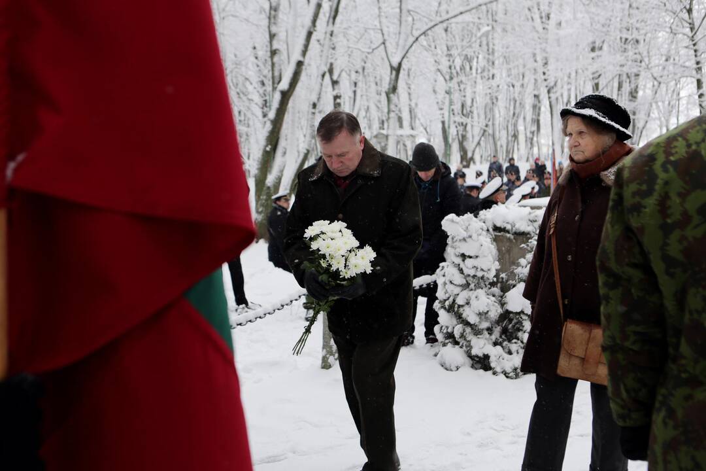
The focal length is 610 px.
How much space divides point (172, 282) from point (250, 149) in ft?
93.6

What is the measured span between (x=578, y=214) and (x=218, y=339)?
2.52 m

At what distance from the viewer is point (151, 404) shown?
2.99ft

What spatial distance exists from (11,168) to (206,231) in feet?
0.92

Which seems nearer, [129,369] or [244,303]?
[129,369]

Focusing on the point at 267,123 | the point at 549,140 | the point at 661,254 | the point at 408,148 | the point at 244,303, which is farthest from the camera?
the point at 549,140

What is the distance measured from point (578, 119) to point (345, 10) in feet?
60.7

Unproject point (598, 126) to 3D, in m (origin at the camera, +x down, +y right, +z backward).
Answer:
(-0.55, 1.23, -3.07)

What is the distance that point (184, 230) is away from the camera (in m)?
0.94

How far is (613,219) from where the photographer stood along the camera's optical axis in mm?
1720

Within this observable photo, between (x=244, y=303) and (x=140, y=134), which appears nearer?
(x=140, y=134)

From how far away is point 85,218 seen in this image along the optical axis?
2.90ft

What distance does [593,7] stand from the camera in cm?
1905

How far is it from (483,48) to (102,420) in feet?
116

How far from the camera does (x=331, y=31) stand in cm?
1511

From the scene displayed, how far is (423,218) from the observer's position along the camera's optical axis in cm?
701

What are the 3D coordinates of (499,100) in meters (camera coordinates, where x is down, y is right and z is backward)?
(-9.54, 10.32, -43.22)

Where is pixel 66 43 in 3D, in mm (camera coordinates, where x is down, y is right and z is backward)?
(-278, -415, -886)

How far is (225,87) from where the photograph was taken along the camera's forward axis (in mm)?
1002

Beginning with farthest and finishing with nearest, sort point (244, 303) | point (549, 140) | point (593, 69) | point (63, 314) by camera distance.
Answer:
point (549, 140)
point (593, 69)
point (244, 303)
point (63, 314)

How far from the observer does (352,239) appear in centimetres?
340

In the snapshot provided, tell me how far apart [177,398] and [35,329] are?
0.23 metres
